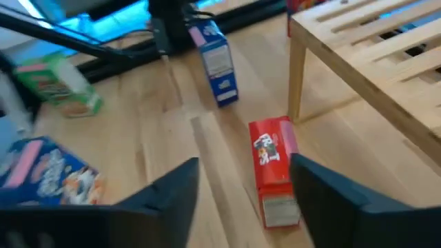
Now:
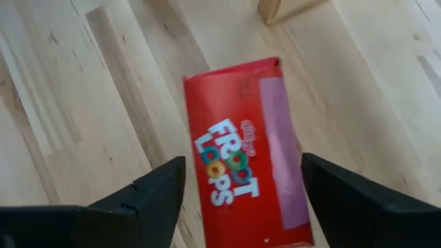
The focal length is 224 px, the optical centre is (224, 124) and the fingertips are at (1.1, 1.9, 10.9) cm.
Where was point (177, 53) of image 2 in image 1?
[238, 139]
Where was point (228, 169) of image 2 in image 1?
[266, 150]
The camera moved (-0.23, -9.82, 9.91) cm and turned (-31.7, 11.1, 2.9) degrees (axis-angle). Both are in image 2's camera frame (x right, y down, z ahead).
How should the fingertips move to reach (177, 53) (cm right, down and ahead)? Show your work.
Same point in image 1: (238, 139)
Lens distortion: small
Without the rotation = (238, 139) rotated by (31.7, -11.1, -2.9) degrees = (190, 5)
Disparity in y = 5 - 53 = -48 px
Pixels from centre = 5 - 124 = -119 px
Depth = (focal length * move down - pixels from centre * move ahead) / disparity = (224 * (-9.82) - (-119) * 9.91) / (-48) = (-2199.68 - (-1179.29)) / (-48) = -1020.39 / (-48) = 21.3 cm
Right of the camera = (x - centre x) * depth / focal length = (177 - 224) * 21.3 / 224 = -4.5 cm
Down from the camera = (y - centre y) * depth / focal length = (53 - 124) * 21.3 / 224 = -6.8 cm
Offset = (right, down, depth) - fingertips = (-4.5, -6.8, 21.3) - (1.1, 1.9, 10.9) = (-5.6, -8.7, 10.4) cm
Between the fingers? no
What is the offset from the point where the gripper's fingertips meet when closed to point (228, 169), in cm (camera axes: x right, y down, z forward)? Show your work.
Same point in image 1: (266, 150)
Lens distortion: small
Without the rotation = (266, 150) rotated by (31.7, -11.1, -2.9) degrees = (221, 18)
Disparity in y = 18 - 169 = -151 px
Pixels from centre = 18 - 124 = -106 px
Depth = (focal length * move down - pixels from centre * move ahead) / disparity = (224 * (-9.82) - (-106) * 9.91) / (-151) = (-2199.68 - (-1050.46)) / (-151) = -1149.22 / (-151) = 7.6 cm
Right of the camera = (x - centre x) * depth / focal length = (228 - 224) * 7.6 / 224 = 0.1 cm
Down from the camera = (y - centre y) * depth / focal length = (169 - 124) * 7.6 / 224 = 1.5 cm
Offset = (right, down, depth) - fingertips = (0.1, 1.5, 7.6) - (1.1, 1.9, 10.9) = (-1.0, -0.4, -3.3) cm
Between the fingers? maybe
